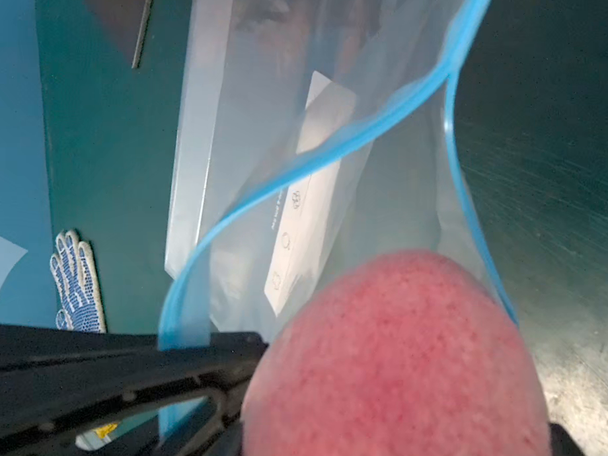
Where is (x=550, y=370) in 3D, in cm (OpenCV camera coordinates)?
(10.5, 5.6, 17.6)

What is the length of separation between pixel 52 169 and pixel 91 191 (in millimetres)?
131

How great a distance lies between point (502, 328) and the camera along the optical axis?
8.0 centimetres

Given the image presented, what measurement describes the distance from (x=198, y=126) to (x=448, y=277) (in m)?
0.298

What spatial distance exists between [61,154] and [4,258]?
0.198m

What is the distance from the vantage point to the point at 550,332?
0.174 meters

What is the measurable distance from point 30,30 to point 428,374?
0.704 m

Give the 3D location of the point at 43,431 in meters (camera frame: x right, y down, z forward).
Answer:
(-0.053, 0.040, 0.107)

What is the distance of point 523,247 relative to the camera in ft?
0.581

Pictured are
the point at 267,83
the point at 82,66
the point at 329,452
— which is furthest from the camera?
the point at 82,66

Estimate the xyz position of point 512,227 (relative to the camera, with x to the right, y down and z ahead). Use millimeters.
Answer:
(90, -1, 179)

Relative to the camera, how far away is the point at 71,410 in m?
0.110

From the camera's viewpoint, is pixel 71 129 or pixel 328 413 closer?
pixel 328 413

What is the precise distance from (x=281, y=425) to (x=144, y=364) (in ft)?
0.156

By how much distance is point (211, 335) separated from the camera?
12.6 cm

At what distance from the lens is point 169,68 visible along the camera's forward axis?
37.6 centimetres

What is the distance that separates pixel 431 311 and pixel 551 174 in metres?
0.118

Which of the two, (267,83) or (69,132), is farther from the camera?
(69,132)

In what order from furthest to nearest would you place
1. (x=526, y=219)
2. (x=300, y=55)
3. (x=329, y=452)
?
1. (x=300, y=55)
2. (x=526, y=219)
3. (x=329, y=452)

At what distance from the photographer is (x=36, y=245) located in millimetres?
721

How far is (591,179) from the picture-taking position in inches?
6.04

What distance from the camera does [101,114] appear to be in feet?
1.615
